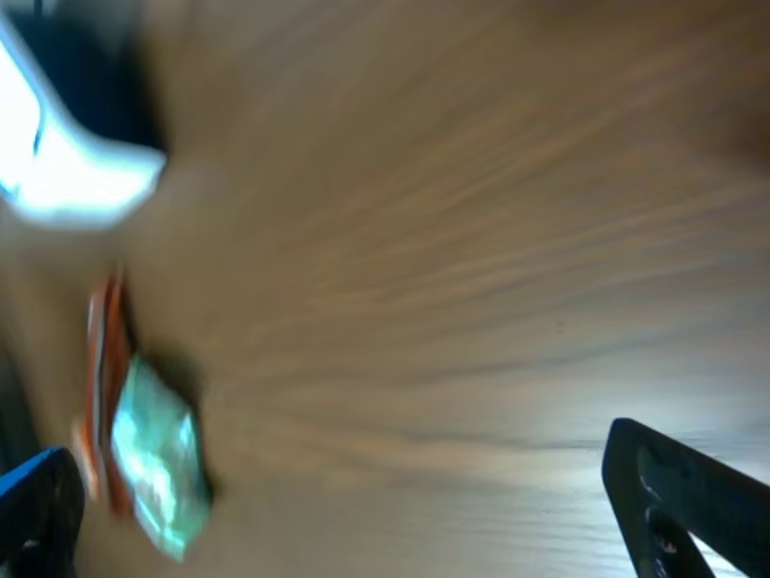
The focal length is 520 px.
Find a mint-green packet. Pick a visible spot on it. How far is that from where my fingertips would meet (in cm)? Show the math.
Where the fingertips would meet: pixel (324, 478), depth ≈ 9.5 cm
Mint-green packet: pixel (158, 455), depth ≈ 32.2 cm
Ahead = object depth − fingertip depth = 32.2 − 9.5 = 22.7 cm
Right of the fingertips ≈ -10.4 cm
Down from the fingertips ≈ 7.0 cm
Straight-line distance = √(ahead² + right² + down²) = √(22.7² + (-10.4)² + 7.0²) = 25.9 cm
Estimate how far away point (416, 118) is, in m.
0.19
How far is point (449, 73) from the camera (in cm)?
17.8
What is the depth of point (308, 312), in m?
0.25
